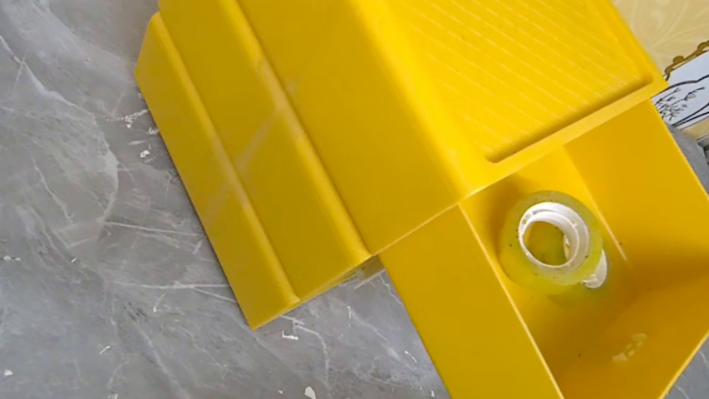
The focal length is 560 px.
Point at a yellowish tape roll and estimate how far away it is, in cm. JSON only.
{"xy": [559, 266], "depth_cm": 28.5}
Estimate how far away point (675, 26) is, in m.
0.680
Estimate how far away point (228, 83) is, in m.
0.317
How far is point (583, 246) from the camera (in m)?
0.286
